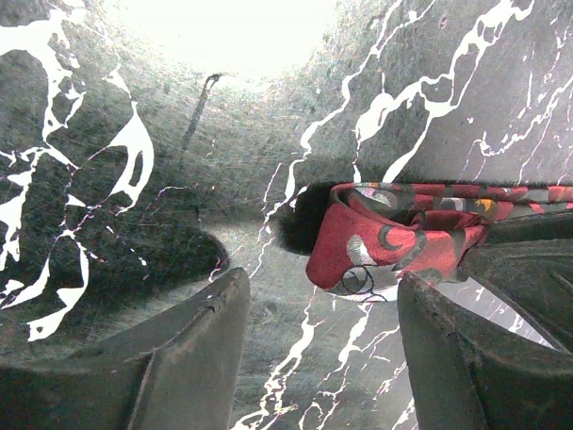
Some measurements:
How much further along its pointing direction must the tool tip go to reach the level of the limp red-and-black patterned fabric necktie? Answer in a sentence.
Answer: The forward offset of the limp red-and-black patterned fabric necktie from the gripper's fingertips along the approach axis is 0.011 m.
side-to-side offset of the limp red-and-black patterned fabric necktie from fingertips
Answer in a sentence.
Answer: Lining my fingers up with the limp red-and-black patterned fabric necktie takes a sideways move of 0.027 m right.
